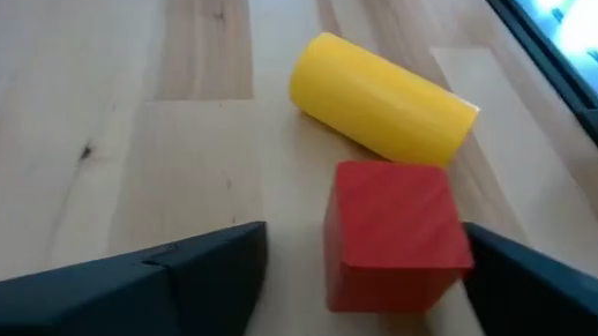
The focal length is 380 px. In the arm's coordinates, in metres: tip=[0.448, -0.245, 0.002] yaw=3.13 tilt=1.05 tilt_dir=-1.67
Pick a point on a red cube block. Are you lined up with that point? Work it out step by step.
Red cube block: pixel (395, 236)
Where the gripper would land, going straight down: (358, 240)
Offset right in the image ≈ 0.002 m
Offset up in the image ≈ -0.012 m
Image right, in the arm's axes = (cos(yaw), sin(yaw)) = (cos(3.13), sin(3.13)) = (-1.000, 0.012)
Image up, in the arm's axes = (-sin(yaw), cos(yaw)) = (-0.012, -1.000)
Move = offset right × image right + offset up × image up = 0.002 × (-1.000, 0.012) + (-0.012) × (-0.012, -1.000) = (-0.002, 0.012) m
Goal = tip + move = (0.448, -0.245) + (-0.002, 0.012) = (0.446, -0.233) m
Length of the move = √((-0.002)² + 0.012²) = 0.012 m
Lined up (within 0.02 m)? 0.012 < 0.02, so yes
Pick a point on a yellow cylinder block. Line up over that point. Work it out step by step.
Yellow cylinder block: pixel (380, 101)
Where the gripper would land, going straight down: (358, 240)
Offset right in the image ≈ 0.005 m
Offset up in the image ≈ 0.038 m
Image right, in the arm's axes = (cos(yaw), sin(yaw)) = (cos(3.13), sin(3.13)) = (-1.000, 0.012)
Image up, in the arm's axes = (-sin(yaw), cos(yaw)) = (-0.012, -1.000)
Move = offset right × image right + offset up × image up = 0.005 × (-1.000, 0.012) + 0.038 × (-0.012, -1.000) = (-0.005, -0.038) m
Goal = tip + move = (0.448, -0.245) + (-0.005, -0.038) = (0.443, -0.283) m
Length of the move = √((-0.005)² + (-0.038)²) = 0.038 m
Lined up before the move (within 0.02 m)? 0.038 ≥ 0.02, so no
